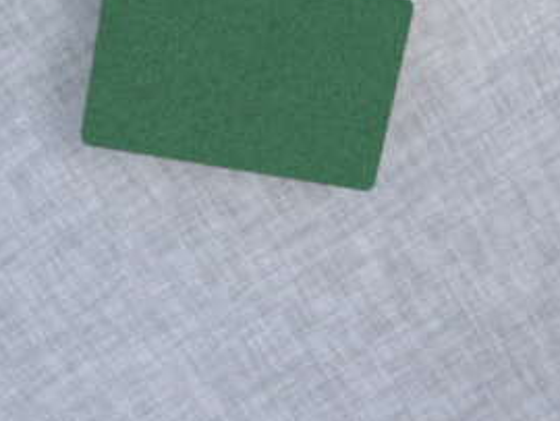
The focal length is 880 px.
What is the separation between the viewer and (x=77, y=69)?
0.322m

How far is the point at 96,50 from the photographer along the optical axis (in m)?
0.295

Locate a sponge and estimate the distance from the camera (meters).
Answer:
(243,69), 0.305 meters

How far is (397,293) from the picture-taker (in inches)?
14.45

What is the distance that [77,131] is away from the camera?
0.328m

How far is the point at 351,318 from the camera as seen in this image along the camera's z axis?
366mm

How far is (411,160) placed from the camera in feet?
1.161

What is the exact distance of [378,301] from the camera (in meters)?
0.367
